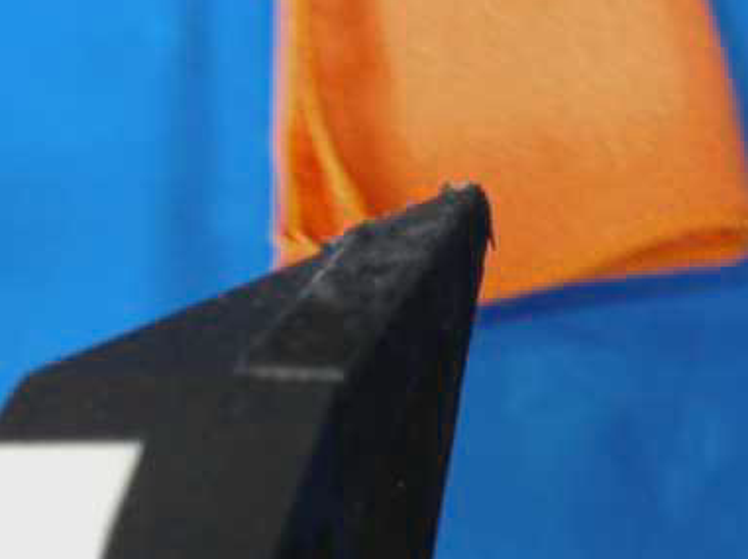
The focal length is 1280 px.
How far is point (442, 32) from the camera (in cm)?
41.1
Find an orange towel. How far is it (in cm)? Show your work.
Position in the image: (531, 53)
Edges: (275, 135), (726, 74)
Apparent size = √((726 - 275)² + (135 - 74)²) = 455 px
Real size ≈ 14.1 cm
Depth = focal length · real size / apparent size = 1280 · 14.1 / 455 = 39.7 cm
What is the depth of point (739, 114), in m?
0.398
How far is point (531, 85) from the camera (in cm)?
39.6
